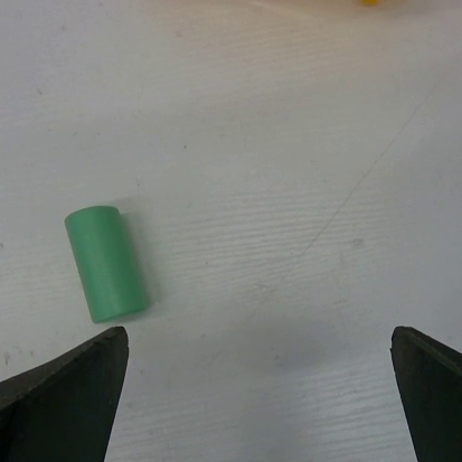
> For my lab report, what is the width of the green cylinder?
31 mm
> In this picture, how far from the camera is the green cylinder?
226 mm
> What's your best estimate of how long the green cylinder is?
59 mm
